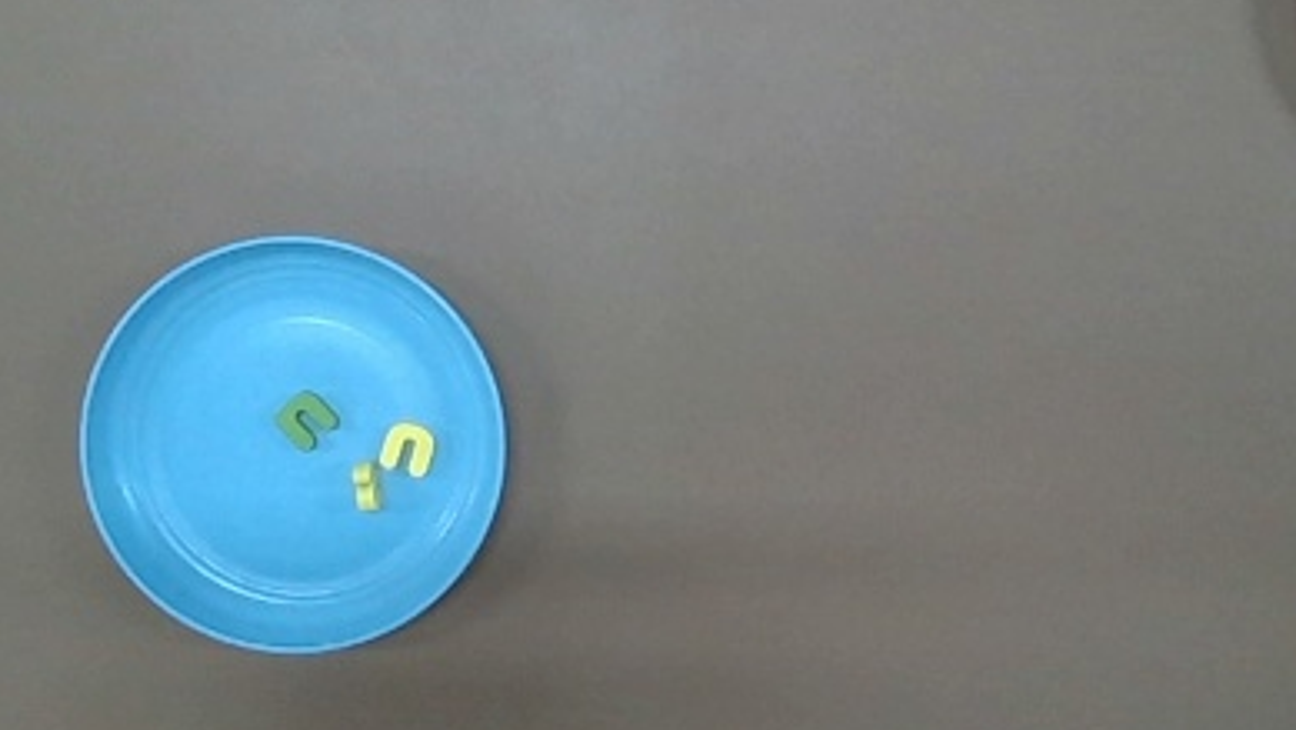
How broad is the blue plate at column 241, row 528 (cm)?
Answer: I'd put it at 19.8cm.
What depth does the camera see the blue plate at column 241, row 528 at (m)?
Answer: 0.623m, roughly.
